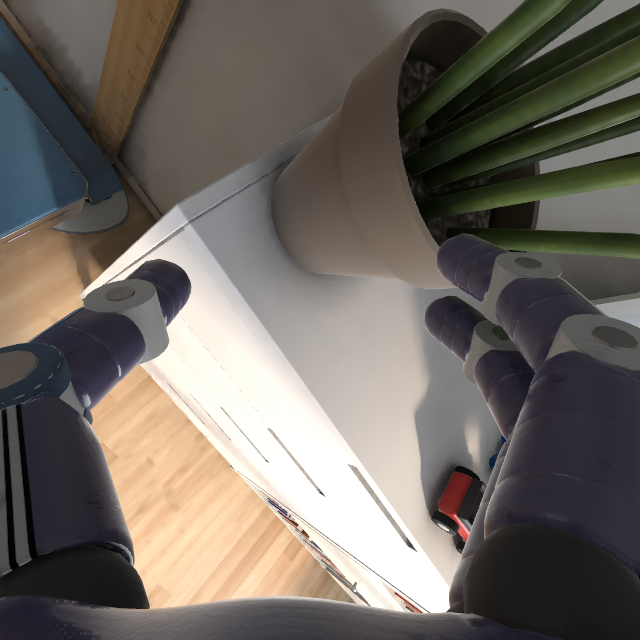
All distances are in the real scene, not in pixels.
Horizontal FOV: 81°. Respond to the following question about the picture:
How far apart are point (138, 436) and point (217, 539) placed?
53.8cm

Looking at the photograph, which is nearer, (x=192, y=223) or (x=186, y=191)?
(x=192, y=223)

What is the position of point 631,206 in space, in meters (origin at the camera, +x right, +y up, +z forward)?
(0.357, 0.130, 0.424)

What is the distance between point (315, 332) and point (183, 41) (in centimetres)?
69.9

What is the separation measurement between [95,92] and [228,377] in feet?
3.390

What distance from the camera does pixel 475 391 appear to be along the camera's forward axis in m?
0.529

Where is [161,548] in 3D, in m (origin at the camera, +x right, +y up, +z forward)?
(-0.572, -0.825, 1.338)

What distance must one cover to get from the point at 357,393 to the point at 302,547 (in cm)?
162.9

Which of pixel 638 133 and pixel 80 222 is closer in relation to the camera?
pixel 638 133

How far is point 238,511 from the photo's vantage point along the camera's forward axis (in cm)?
151.7

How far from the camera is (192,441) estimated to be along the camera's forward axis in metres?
1.410

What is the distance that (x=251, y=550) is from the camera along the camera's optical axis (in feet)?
5.080

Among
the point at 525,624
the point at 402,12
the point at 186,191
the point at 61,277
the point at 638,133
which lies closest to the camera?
the point at 525,624

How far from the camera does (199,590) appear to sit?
55.78 inches

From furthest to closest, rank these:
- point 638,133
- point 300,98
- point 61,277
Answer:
point 61,277
point 300,98
point 638,133

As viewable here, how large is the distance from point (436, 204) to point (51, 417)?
219 mm

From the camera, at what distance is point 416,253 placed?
0.213m

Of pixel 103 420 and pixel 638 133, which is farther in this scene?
pixel 103 420

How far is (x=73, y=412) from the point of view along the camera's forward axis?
0.232ft

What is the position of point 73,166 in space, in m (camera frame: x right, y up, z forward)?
(-0.646, 0.403, 0.972)

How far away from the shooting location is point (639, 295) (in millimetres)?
415

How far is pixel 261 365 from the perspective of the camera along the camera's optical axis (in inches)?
15.95

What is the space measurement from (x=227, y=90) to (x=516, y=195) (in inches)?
28.04
